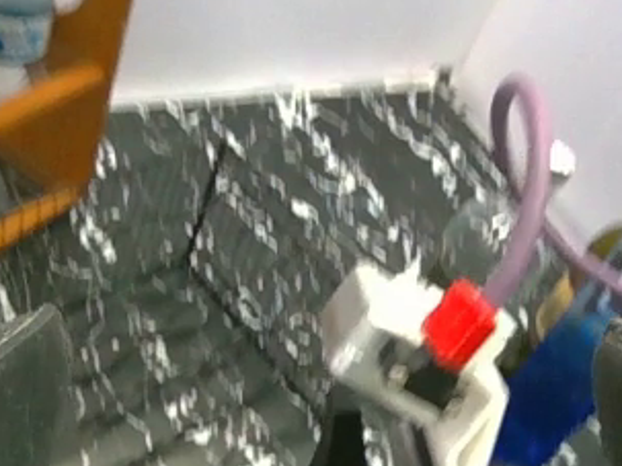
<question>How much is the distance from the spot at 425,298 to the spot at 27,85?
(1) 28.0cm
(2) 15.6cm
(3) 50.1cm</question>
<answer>3</answer>
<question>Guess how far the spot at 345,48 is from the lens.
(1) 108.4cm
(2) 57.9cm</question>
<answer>1</answer>
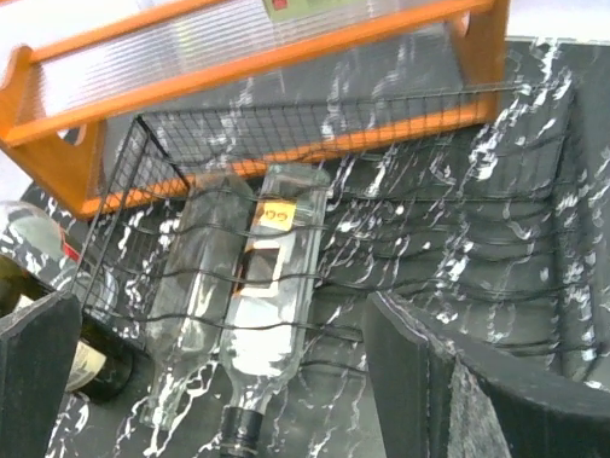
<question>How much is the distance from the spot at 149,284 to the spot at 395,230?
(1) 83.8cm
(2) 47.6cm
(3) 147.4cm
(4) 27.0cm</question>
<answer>4</answer>
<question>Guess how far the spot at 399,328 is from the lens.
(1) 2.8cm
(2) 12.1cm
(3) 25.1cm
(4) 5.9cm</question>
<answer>2</answer>
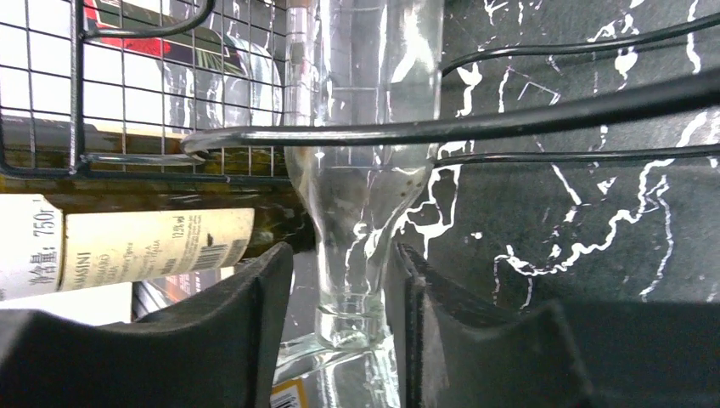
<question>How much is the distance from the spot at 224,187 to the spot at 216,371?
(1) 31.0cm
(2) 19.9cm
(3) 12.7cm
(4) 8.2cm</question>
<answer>3</answer>
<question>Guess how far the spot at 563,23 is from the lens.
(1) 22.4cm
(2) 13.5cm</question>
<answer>2</answer>
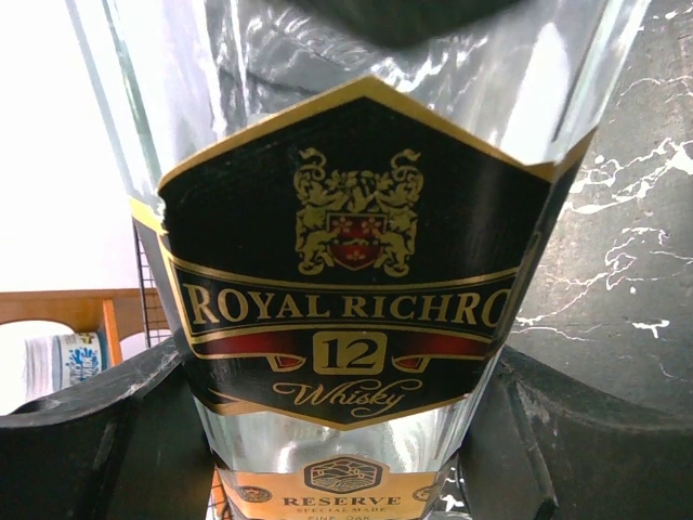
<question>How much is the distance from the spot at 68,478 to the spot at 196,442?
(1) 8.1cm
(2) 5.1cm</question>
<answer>2</answer>
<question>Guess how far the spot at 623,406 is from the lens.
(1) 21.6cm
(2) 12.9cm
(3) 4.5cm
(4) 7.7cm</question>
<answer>4</answer>
